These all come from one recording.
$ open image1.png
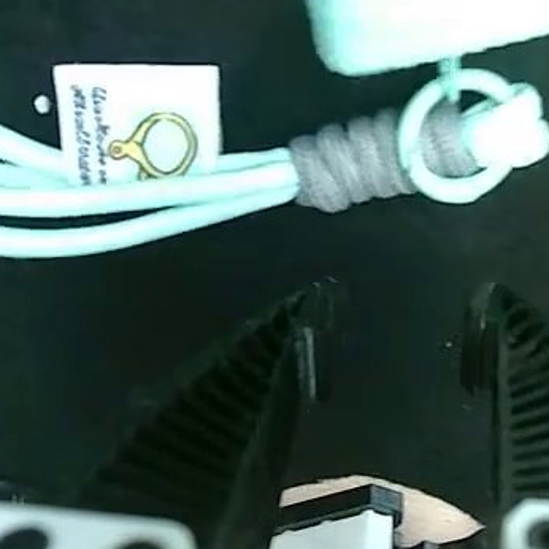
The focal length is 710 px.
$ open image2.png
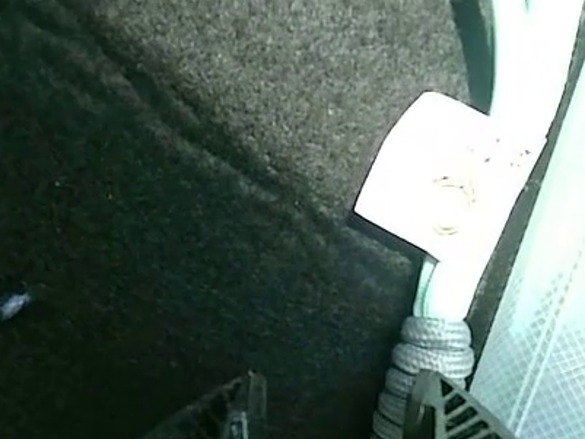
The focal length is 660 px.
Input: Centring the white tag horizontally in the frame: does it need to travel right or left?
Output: Left
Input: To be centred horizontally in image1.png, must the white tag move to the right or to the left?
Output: Right
